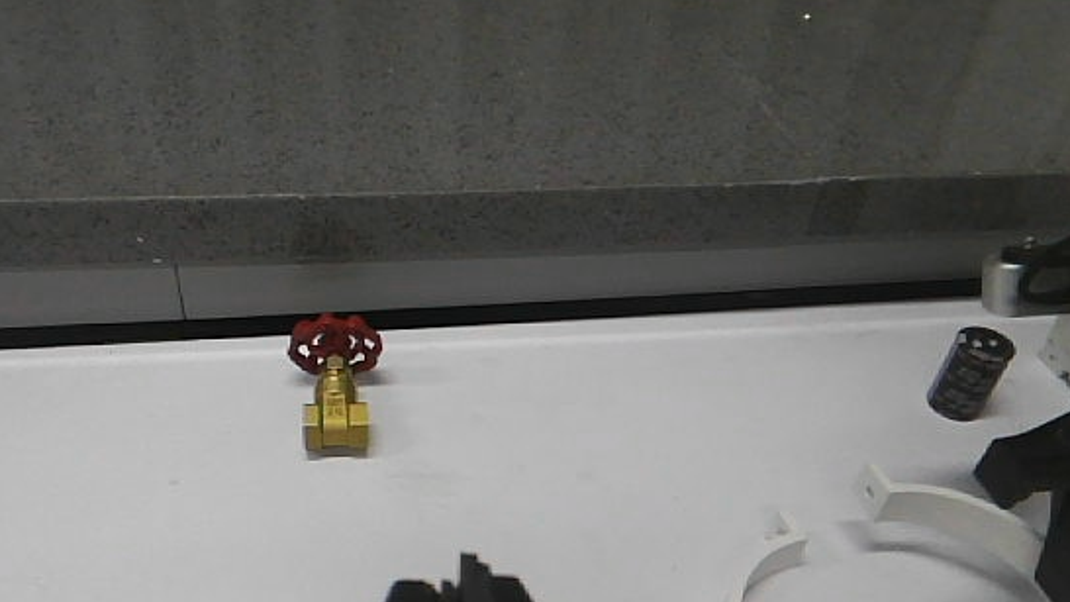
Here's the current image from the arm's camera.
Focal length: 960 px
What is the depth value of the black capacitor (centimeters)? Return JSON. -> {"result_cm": 51.4}
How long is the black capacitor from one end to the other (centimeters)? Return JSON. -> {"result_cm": 5.3}
